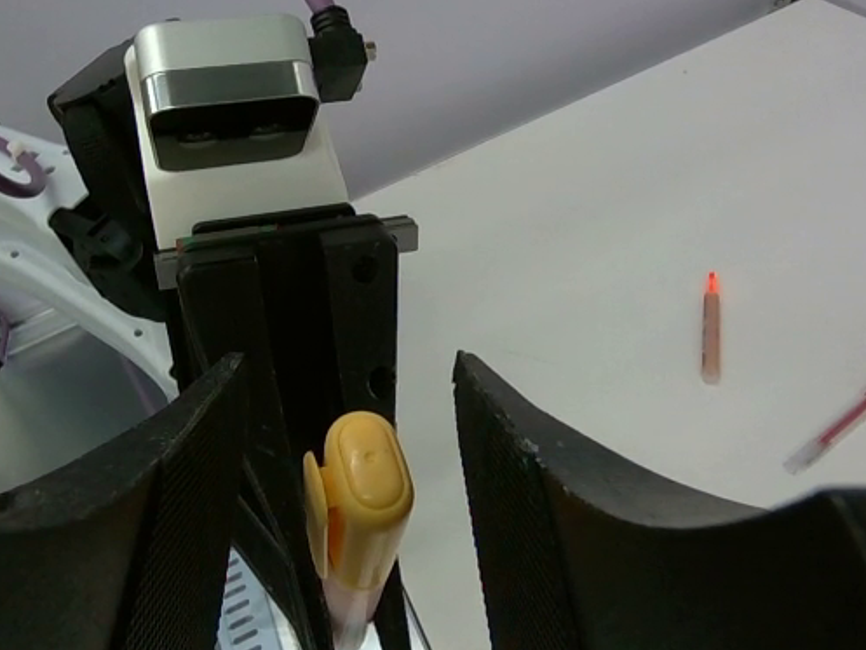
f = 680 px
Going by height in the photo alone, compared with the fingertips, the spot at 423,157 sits higher.
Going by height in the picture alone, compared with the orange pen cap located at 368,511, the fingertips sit higher.
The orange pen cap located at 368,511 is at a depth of 119 mm.
